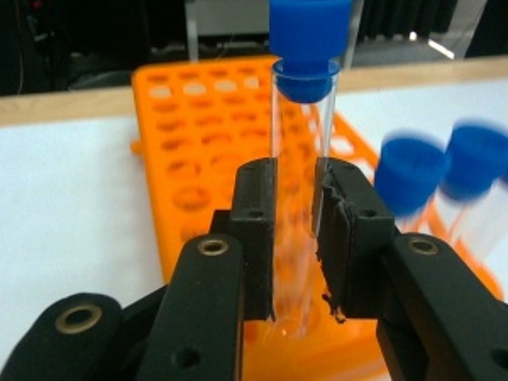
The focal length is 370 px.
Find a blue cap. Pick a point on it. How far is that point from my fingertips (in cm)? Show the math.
Where the fingertips would meet: at (292, 203), depth ≈ 11.4 cm
Blue cap: at (481, 149), depth ≈ 9.3 cm
Ahead = object depth - fingertip depth = 9.3 - 11.4 = -2.1 cm
Right of the fingertips ≈ 4.6 cm
Down from the fingertips ≈ -1.5 cm
Distance = √(ahead² + right² + down²) = √((-2.1)² + 4.6² + (-1.5)²) = 5.3 cm
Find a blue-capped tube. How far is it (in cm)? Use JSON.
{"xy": [309, 21], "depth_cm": 6.0}
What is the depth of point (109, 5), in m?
1.47
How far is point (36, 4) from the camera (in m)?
1.61
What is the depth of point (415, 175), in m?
0.09
